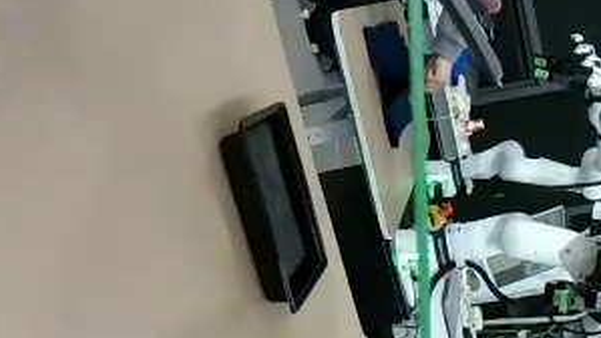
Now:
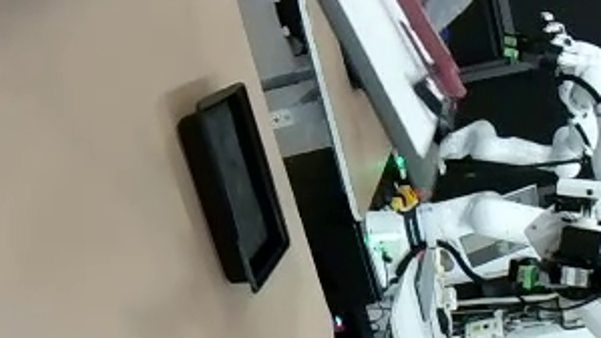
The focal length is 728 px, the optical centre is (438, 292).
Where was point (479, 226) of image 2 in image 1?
[508, 246]
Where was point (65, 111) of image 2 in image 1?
[109, 129]
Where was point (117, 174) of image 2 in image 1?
[160, 192]
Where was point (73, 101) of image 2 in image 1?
[117, 119]
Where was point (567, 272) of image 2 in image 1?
out of view
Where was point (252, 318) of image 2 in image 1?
out of view
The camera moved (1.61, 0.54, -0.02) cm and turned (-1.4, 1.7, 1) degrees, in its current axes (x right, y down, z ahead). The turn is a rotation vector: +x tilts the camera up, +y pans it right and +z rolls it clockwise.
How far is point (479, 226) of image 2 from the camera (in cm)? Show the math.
In image 1: (508, 246)
Lens distortion: small
Without the rotation = (508, 246) rotated by (1.4, -1.7, -1) degrees = (485, 227)
Parallax in x = 485 − 479 = 6 px, too small to triangulate
Depth by eye ≈ 191.7 cm
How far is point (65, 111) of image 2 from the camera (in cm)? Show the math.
In image 1: (109, 129)
Lens distortion: too large to triangulate
Depth by eye ≈ 44.0 cm
